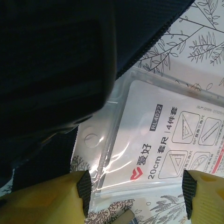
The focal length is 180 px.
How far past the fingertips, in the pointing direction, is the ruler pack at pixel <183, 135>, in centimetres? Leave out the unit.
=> 4.7
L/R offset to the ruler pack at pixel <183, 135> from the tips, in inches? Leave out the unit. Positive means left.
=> -1.4
